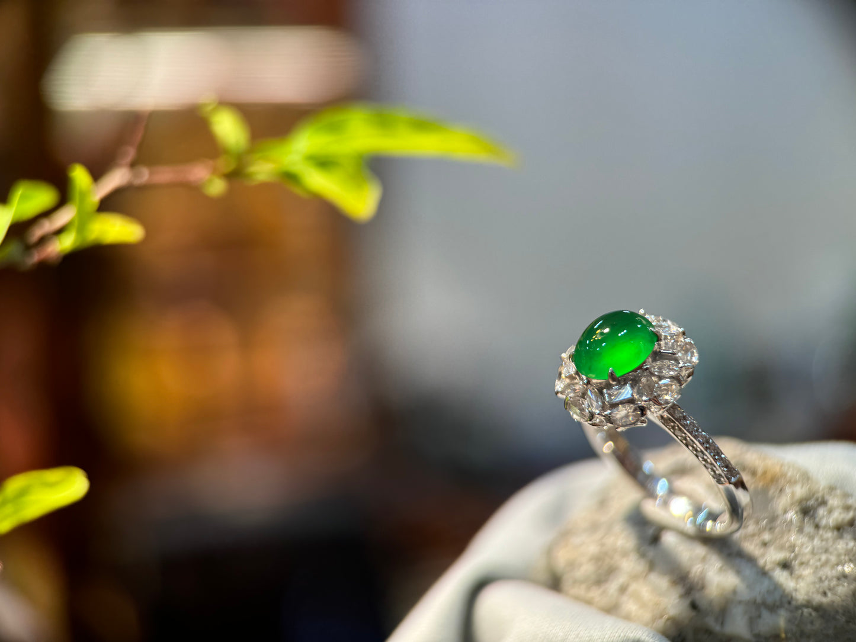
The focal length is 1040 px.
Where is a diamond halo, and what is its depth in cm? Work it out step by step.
Location: (634, 384)
Edges: (567, 411), (698, 351)
Size in pixels = sqrt((698 - 567)^2 + (411 - 351)^2) = 144 px
Actual size: about 1.6 cm
Depth = focal length * actual size / size in pixels = 1040 * 1.6 / 144 = 11.6 cm
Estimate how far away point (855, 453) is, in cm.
12.2
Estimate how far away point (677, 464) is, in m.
0.143
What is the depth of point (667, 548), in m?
0.123
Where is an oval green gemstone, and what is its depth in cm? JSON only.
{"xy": [614, 344], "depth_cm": 11.3}
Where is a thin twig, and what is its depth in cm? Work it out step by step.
Location: (115, 183)
Edges: (25, 240), (211, 161)
Size in pixels = sqrt((211 - 25)^2 + (240 - 161)^2) = 202 px
Actual size: about 2.3 cm
Depth = focal length * actual size / size in pixels = 1040 * 2.3 / 202 = 11.8 cm
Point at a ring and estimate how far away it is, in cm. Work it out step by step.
Location: (640, 394)
Edges: (593, 322), (718, 536)
Size in pixels = sqrt((718 - 593)^2 + (536 - 322)^2) = 248 px
Actual size: about 2.8 cm
Depth = focal length * actual size / size in pixels = 1040 * 2.8 / 248 = 11.7 cm
